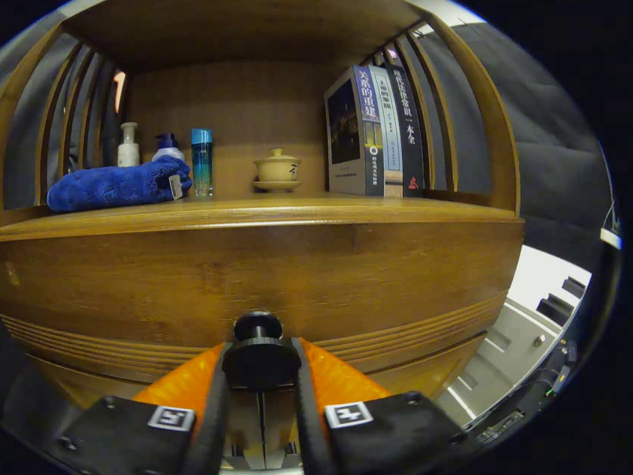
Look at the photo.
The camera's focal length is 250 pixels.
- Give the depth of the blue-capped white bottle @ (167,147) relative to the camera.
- 36.5 cm
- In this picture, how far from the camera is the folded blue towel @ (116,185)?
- 19.9 cm
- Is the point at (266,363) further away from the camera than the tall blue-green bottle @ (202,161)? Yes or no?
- no
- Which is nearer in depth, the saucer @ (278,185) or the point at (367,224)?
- the point at (367,224)
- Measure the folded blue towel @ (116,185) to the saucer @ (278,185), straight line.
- 25.3 cm
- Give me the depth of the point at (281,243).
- 13.9 cm
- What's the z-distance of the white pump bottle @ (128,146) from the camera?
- 34.0 cm
